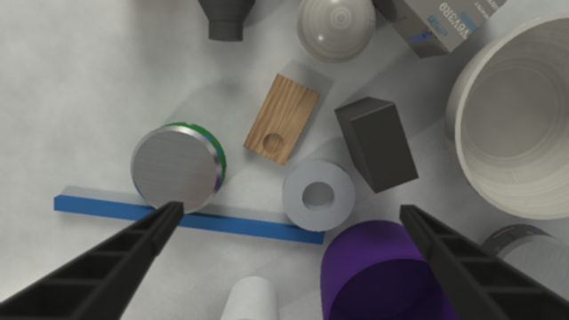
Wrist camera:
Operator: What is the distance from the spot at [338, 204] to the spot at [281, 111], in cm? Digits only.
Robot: 10.6
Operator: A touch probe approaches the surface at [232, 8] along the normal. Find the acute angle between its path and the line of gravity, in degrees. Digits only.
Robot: 38
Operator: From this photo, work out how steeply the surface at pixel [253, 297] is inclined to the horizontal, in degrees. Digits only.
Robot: 86
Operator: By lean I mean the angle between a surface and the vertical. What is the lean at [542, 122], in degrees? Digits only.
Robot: 90
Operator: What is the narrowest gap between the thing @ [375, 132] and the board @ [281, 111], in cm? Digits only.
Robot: 1.9
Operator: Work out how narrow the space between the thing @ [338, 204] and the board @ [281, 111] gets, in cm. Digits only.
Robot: 0.9
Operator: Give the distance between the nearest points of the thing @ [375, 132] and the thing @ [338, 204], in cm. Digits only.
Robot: 1.0
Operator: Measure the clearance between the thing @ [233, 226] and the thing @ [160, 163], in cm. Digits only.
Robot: 0.8
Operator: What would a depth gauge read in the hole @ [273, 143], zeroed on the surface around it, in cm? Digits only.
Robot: 0.4
